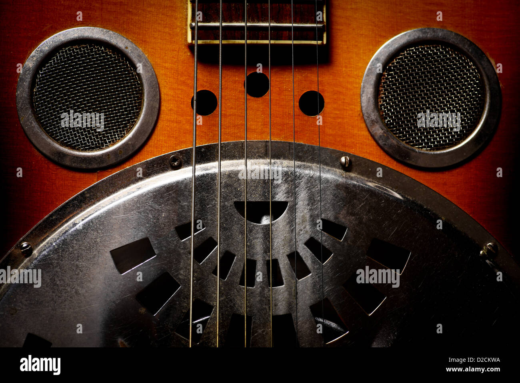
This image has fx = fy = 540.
I'd like the distance from the camera to the metal sound hole ring at (88, 98). (Unit: millimetres)

225

Say the depth of the rectangular cutout at (133, 254). (Unit: millimetres)

220

How far off is the circular mesh sound hole at (87, 95) from whoever took this picture (millimetres)?

225

Checking: how far is point (430, 326) from my camera right now (millimetres)?

212

Could you check if point (271, 130) is closer to the camera than 600mm? (yes/no)

yes

Judge whether point (331, 151) lies more than 400mm away from the camera. (yes/no)

no

What depth would a depth sensor at the camera report for point (73, 126) (millimetres)?

225

